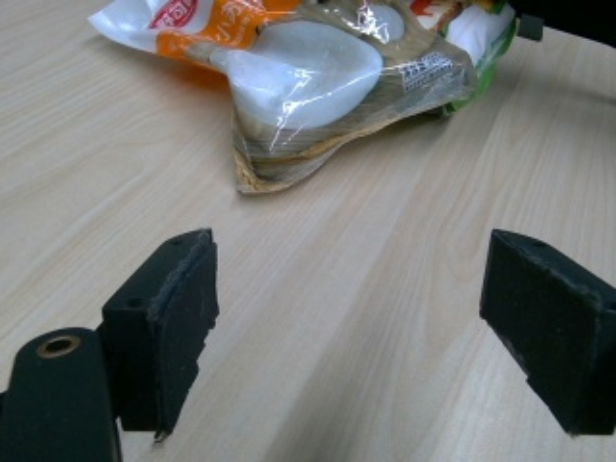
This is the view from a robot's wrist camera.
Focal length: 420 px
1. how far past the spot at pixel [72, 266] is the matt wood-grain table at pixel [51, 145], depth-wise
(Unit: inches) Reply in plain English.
Roughly 1.8 inches farther from the camera.
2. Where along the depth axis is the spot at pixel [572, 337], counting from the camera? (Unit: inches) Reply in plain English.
Looks like 2.9 inches.
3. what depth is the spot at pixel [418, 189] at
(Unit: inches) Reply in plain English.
Depth: 8.7 inches.
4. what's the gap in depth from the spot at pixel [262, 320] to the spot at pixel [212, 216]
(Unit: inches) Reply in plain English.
Close to 1.2 inches.
